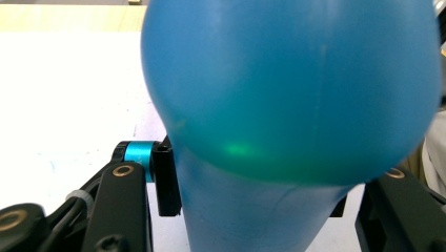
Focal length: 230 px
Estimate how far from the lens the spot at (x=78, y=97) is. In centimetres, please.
24.7 cm
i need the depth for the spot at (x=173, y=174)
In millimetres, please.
88 mm
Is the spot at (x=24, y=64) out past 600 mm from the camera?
No
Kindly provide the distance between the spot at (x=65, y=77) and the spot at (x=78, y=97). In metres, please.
0.039 m
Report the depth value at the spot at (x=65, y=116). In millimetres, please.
230 mm
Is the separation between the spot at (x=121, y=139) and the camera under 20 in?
Yes
